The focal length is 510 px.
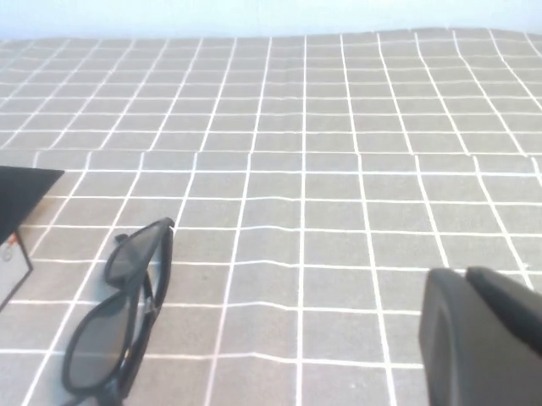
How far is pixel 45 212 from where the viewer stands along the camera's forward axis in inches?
16.14

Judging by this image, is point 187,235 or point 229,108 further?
point 229,108

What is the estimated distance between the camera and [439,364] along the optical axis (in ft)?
0.35

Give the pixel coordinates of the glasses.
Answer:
(102, 339)

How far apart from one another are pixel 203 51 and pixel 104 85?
168 millimetres

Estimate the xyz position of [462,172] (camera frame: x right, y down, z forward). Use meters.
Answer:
(0.179, -0.032, 0.461)

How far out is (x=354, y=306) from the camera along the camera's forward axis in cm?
32.8

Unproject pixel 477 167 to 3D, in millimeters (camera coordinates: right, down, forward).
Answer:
(194, -37, 468)

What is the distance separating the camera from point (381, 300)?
0.33m

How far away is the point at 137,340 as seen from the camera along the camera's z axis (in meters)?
0.30

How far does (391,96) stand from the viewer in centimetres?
59.7

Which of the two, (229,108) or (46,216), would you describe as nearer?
(46,216)

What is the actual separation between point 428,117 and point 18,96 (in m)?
0.47

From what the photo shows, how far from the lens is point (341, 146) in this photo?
501 mm

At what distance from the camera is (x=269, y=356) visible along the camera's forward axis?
0.971 feet

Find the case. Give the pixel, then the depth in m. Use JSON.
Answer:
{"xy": [22, 190], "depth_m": 0.375}

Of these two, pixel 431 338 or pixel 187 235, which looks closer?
pixel 431 338

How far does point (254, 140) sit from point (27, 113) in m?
0.26

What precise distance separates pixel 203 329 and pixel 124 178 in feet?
0.64
